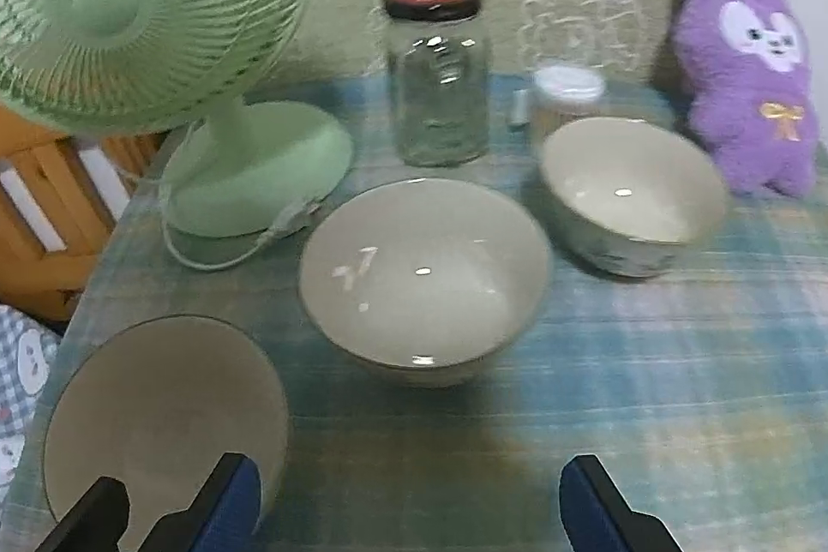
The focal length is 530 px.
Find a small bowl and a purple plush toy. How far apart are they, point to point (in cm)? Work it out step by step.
Small bowl: at (423, 275), depth ≈ 30.5 cm
Purple plush toy: at (738, 39), depth ≈ 32.0 cm
Difference across the image ≈ 33.0 cm
Depth difference = 32.0 − 30.5 = 1.5 cm
Distance = √(difference across the image² + depth difference²) = √(33.0² + 1.5²) = 33.0 cm
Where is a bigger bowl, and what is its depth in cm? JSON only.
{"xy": [171, 395], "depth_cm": 24.5}
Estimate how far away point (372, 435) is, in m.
0.280
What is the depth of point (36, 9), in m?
0.184
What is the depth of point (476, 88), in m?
0.349
